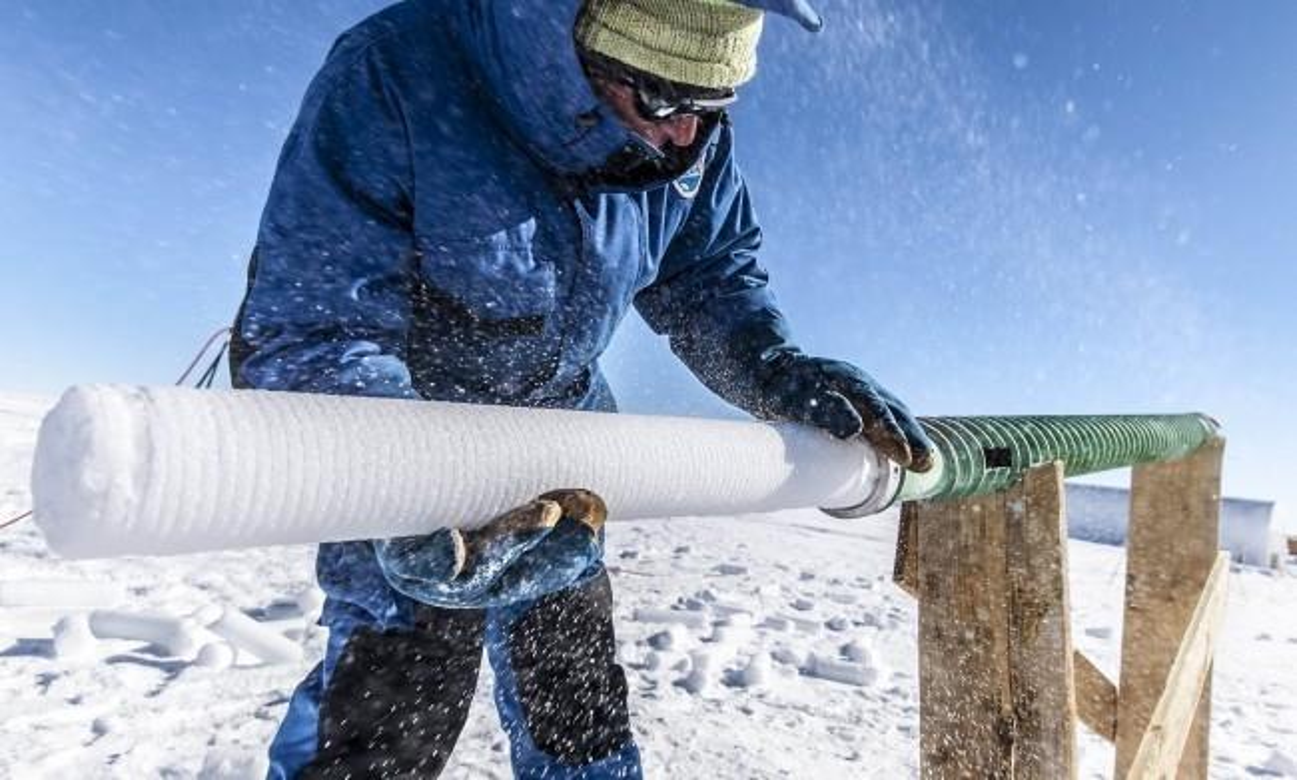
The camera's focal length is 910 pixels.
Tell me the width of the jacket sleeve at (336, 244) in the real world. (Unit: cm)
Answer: The real-world width of the jacket sleeve at (336, 244) is close to 16.9 centimeters.
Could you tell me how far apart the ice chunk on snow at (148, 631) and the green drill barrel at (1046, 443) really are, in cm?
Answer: The direct distance between the ice chunk on snow at (148, 631) and the green drill barrel at (1046, 443) works out to 227.8 centimeters.
